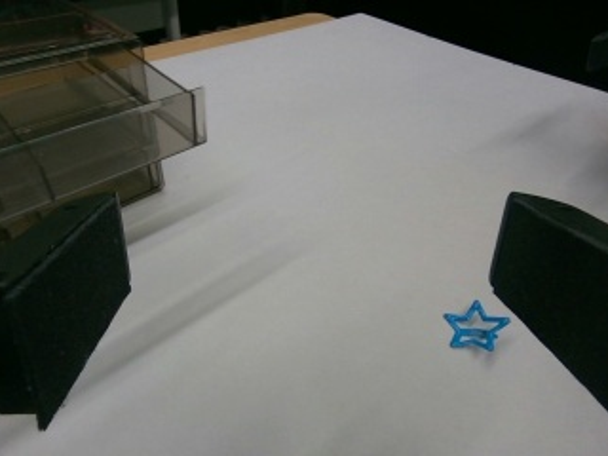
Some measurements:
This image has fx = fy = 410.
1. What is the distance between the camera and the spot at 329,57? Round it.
The depth is 51 centimeters.
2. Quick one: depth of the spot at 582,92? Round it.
About 48 centimeters.
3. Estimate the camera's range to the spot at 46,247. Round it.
Estimated at 7 centimeters.
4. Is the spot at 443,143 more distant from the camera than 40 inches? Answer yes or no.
No
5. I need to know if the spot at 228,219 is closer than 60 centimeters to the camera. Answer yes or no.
Yes
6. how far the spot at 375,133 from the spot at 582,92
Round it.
~28 centimeters
